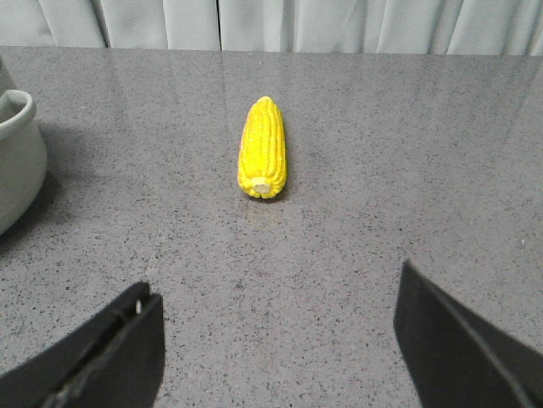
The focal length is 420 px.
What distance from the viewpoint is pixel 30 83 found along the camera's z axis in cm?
62.8

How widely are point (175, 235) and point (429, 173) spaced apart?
11.45 inches

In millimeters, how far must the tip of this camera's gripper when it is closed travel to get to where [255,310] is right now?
237

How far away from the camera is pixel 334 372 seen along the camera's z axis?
0.31 meters

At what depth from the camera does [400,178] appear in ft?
1.55

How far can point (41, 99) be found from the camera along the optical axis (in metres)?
0.59

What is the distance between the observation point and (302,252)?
1.284 feet

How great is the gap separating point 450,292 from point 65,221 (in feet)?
1.20

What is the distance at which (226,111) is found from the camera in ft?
1.89

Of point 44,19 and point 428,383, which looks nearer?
point 428,383

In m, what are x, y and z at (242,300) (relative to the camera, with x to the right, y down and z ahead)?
(-0.022, 0.089, 0.351)

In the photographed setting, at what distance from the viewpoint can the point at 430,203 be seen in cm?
44.2

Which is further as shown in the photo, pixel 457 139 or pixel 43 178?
pixel 457 139

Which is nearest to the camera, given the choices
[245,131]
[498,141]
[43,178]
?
[43,178]

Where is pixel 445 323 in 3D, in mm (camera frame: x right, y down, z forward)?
(36, 26, 86)

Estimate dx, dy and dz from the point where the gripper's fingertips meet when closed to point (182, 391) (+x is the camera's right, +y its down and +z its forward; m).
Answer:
(-0.063, 0.107, 0.180)

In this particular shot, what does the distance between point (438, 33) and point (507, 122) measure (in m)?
0.22

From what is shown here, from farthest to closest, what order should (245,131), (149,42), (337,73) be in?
(149,42) > (337,73) > (245,131)

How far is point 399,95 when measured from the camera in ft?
2.01

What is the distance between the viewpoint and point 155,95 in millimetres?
608

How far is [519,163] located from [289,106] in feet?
0.97

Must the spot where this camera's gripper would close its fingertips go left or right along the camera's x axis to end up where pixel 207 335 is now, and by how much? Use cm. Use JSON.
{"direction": "left", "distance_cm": 5.1}

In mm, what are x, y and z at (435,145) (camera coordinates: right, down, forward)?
(207, -60, 520)

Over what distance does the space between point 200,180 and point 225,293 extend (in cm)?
15.4

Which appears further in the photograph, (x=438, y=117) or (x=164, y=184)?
(x=438, y=117)

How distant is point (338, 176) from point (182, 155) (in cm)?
18.5

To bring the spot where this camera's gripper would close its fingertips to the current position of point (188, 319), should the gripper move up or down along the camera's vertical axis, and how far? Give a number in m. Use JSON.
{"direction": "down", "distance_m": 0.069}
